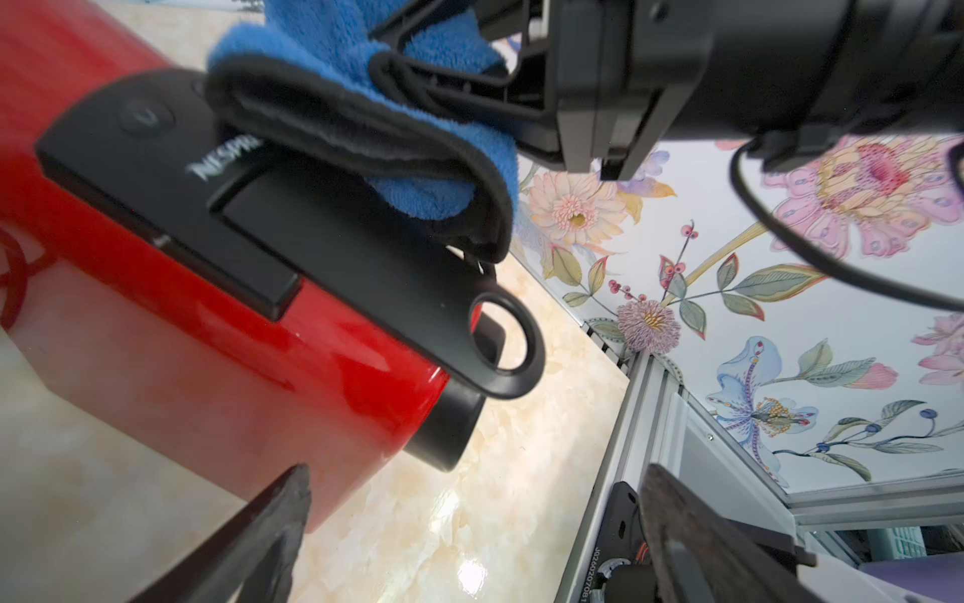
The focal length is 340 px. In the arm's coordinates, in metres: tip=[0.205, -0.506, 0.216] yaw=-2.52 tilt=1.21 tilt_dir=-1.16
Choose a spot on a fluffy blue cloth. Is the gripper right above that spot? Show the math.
Fluffy blue cloth: at (313, 34)
Going straight down, the gripper lands at: (342, 548)
Offset right in the picture ≈ -0.079 m
Offset up in the picture ≈ 0.104 m
Picture right, in the arm's axes = (cos(yaw), sin(yaw)) = (cos(-2.52), sin(-2.52)) = (-0.813, -0.582)
Picture up, in the arm's axes = (-sin(yaw), cos(yaw)) = (0.582, -0.813)
Move = offset right × picture right + offset up × picture up = -0.079 × (-0.813, -0.582) + 0.104 × (0.582, -0.813) = (0.125, -0.039) m
Goal = tip + move = (0.205, -0.506) + (0.125, -0.039) = (0.330, -0.545) m
Distance to move = √(0.125² + (-0.039)²) = 0.131 m
Lined up (within 0.02 m)? 0.131 ≥ 0.02, so no
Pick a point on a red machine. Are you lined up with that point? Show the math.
Red machine: at (249, 386)
Going straight down, the gripper lands at: (342, 548)
Offset right in the picture ≈ -0.068 m
Offset up in the picture ≈ 0.028 m
Picture right, in the arm's axes = (cos(yaw), sin(yaw)) = (cos(-2.52), sin(-2.52)) = (-0.813, -0.582)
Picture up, in the arm's axes = (-sin(yaw), cos(yaw)) = (0.582, -0.813)
Move = offset right × picture right + offset up × picture up = -0.068 × (-0.813, -0.582) + 0.028 × (0.582, -0.813) = (0.072, 0.017) m
Goal = tip + move = (0.205, -0.506) + (0.072, 0.017) = (0.277, -0.489) m
Distance to move = √(0.072² + 0.017²) = 0.074 m
Lined up (within 0.02 m)? 0.074 ≥ 0.02, so no
